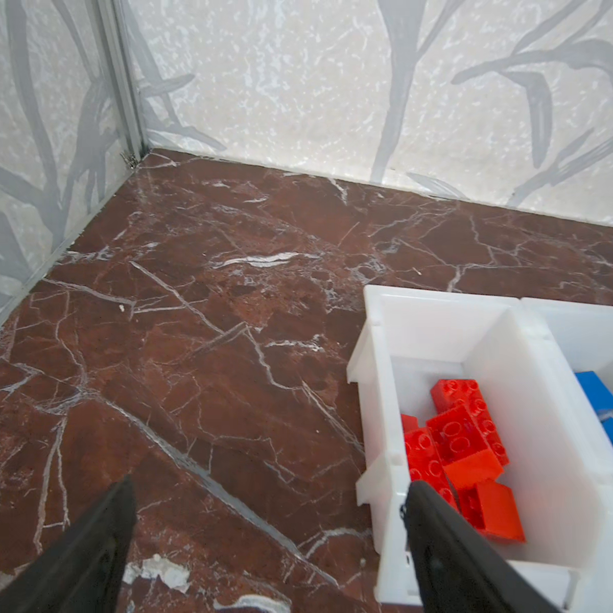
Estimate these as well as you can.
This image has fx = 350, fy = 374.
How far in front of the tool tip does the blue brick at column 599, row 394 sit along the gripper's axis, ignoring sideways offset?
0.163 meters
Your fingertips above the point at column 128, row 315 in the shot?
No
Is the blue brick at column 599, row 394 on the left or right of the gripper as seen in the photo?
Right
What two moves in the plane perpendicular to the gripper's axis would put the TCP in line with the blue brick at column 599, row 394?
0.281 meters to the right, 0.106 meters down
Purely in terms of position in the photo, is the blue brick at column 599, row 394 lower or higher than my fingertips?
Higher
